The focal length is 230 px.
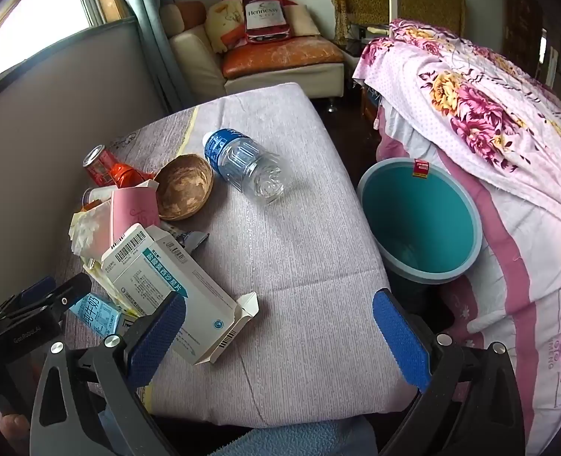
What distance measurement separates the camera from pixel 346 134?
1.149 metres

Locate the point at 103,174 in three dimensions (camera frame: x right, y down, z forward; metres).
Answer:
(-0.314, -0.095, 0.307)

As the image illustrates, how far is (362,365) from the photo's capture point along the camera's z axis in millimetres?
167

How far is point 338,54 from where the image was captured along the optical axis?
89.8 cm

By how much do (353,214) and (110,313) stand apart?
0.949 feet

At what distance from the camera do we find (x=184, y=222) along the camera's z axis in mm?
285

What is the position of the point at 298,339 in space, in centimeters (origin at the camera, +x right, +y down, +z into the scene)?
(1.7, 10.2, 19.1)

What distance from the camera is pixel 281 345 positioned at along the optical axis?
18.9 centimetres

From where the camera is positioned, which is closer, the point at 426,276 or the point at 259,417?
the point at 259,417

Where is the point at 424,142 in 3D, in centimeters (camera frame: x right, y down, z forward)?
(36.8, -22.0, 47.1)

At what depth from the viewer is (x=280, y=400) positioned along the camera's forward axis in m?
0.159

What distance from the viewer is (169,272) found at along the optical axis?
18.0 centimetres

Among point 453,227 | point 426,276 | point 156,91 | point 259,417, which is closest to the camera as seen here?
point 259,417

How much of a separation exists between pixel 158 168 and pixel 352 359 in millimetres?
411

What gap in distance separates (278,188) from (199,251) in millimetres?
124

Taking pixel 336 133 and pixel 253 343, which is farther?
pixel 336 133

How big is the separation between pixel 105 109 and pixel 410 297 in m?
1.132

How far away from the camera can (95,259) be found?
0.205 meters

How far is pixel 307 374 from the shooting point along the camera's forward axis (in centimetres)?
17.1

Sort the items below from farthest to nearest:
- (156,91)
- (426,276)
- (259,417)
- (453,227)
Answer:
(156,91), (453,227), (426,276), (259,417)

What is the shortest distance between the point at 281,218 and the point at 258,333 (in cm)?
13.1

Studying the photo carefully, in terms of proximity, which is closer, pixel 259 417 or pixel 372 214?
pixel 259 417

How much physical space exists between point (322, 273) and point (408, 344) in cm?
15.4
